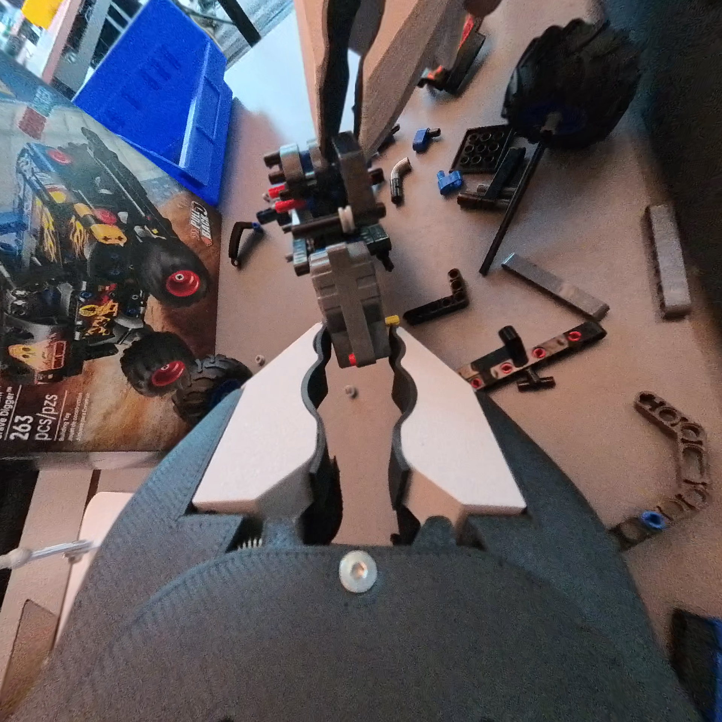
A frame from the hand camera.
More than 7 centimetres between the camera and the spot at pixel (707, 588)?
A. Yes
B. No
A

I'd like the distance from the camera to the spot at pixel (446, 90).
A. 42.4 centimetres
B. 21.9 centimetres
B

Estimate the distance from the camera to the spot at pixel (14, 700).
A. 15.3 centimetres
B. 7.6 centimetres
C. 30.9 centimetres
C

